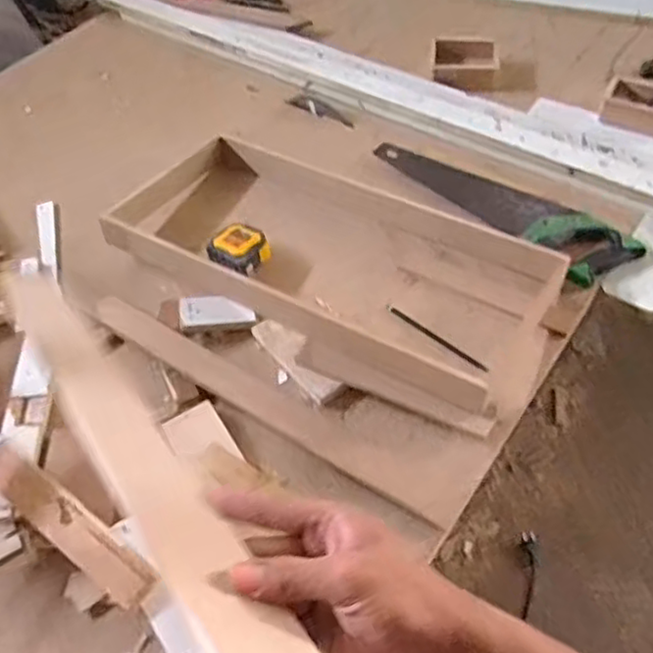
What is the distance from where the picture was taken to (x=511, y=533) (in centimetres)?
150.5

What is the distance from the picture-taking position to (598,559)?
1.49 m

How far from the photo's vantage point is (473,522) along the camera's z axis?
1.49m

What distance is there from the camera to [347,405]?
0.86 metres

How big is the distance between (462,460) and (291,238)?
16.84 inches

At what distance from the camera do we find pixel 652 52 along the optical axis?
1312 mm

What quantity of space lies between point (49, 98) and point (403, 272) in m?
0.79

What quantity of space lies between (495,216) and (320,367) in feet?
1.30

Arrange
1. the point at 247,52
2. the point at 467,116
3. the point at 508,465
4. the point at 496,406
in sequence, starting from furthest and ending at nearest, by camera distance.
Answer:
the point at 508,465 → the point at 247,52 → the point at 467,116 → the point at 496,406

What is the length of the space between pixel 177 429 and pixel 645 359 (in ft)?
4.31

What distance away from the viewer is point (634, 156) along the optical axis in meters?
1.09

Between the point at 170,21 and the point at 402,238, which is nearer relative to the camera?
the point at 402,238

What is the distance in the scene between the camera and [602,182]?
105.7 centimetres

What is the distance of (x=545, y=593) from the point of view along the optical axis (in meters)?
1.47

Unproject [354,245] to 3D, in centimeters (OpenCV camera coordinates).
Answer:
(4.2, -12.2, 103.6)

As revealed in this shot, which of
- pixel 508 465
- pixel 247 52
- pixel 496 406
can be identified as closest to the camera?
pixel 496 406

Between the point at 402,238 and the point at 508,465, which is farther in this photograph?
the point at 508,465

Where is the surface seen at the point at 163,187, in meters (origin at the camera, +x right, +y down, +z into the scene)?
(-0.254, -0.216, 1.073)

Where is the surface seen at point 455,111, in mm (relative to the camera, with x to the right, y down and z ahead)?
(223, -372, 1191)

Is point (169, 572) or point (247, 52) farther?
point (247, 52)

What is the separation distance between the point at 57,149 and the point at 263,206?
0.43 metres

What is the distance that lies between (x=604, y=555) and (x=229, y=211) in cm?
108.6

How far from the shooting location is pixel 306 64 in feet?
4.33
